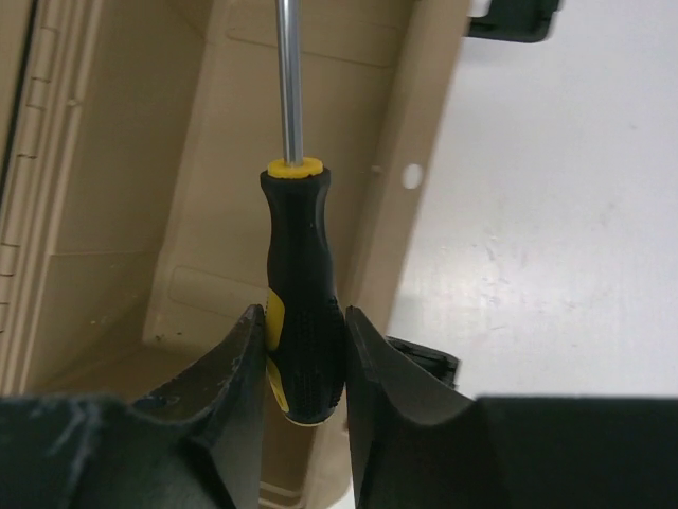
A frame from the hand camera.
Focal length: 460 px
camera-to-surface at (128, 336) distance (centimeters) ... 42
camera-to-surface at (11, 331) distance (centimeters) ... 28
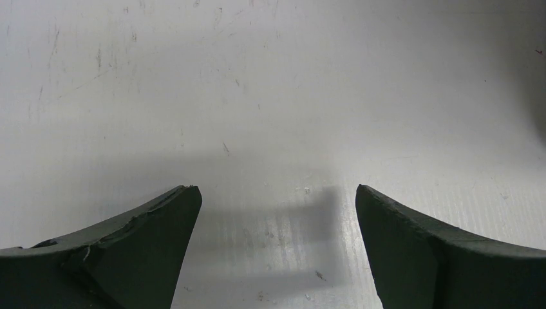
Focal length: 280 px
camera-to-surface at (207, 149) distance (centimeters) ... 17
camera-to-surface at (506, 127) distance (centimeters) ... 20
